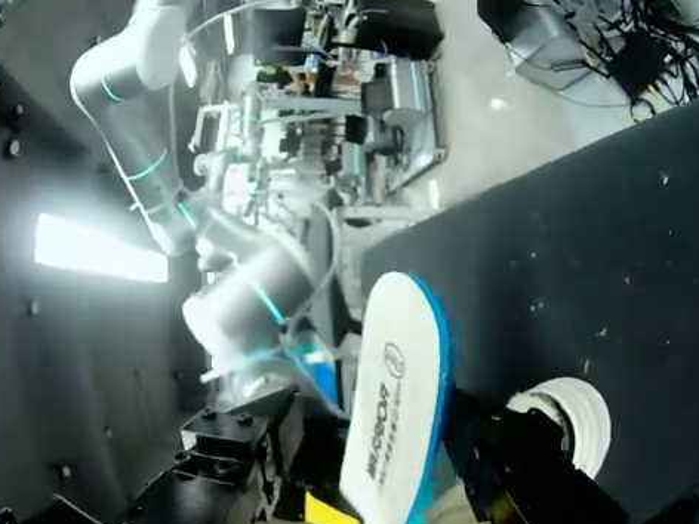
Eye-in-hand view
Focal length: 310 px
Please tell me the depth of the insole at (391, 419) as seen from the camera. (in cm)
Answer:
about 10.9 cm
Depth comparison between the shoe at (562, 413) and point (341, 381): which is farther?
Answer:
point (341, 381)
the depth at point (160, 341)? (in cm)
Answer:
about 458.0 cm
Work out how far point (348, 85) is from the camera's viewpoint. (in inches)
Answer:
about 91.9 in
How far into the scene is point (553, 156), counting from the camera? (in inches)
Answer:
about 36.0 in
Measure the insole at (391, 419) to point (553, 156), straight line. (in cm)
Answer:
about 116.6 cm
